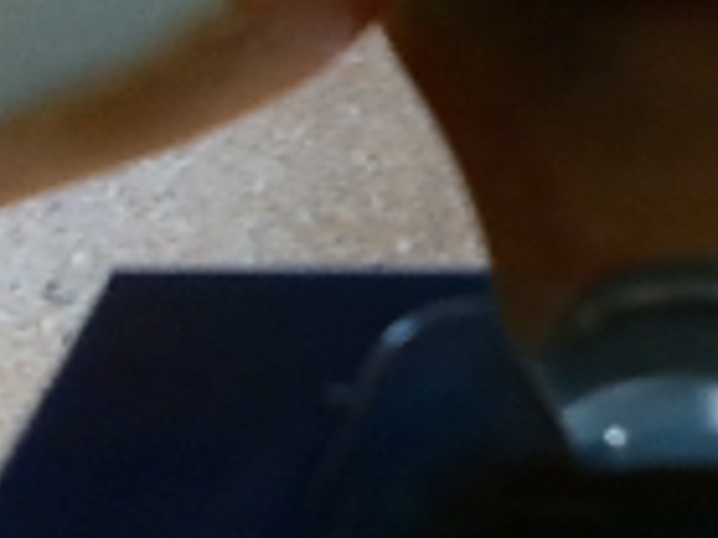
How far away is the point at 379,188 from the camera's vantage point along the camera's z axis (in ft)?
0.753

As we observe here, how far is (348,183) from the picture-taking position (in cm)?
23.0

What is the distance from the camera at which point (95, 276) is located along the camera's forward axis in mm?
236

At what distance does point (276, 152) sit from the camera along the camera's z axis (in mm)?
230

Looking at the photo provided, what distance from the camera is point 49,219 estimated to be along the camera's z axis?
23.5 centimetres

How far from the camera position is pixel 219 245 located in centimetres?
23.3

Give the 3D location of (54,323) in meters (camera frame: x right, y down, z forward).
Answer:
(-0.044, 0.008, 0.237)

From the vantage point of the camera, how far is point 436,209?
0.751 ft

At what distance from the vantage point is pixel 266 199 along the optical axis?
23.1cm

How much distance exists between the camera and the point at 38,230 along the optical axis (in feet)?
0.771
